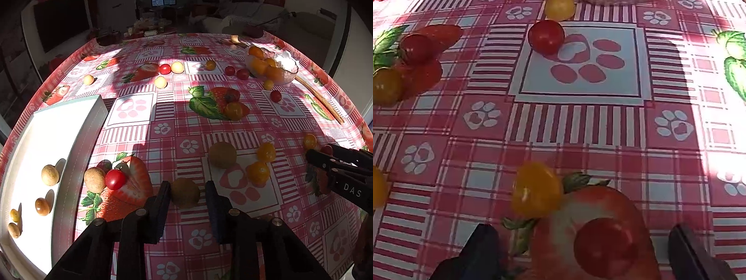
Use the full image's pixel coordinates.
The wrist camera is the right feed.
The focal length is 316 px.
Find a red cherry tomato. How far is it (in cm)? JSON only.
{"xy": [605, 248], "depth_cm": 10.2}
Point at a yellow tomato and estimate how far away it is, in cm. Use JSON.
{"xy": [536, 189], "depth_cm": 11.6}
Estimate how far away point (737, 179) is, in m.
0.14
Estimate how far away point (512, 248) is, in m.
0.12
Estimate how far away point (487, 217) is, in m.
0.13
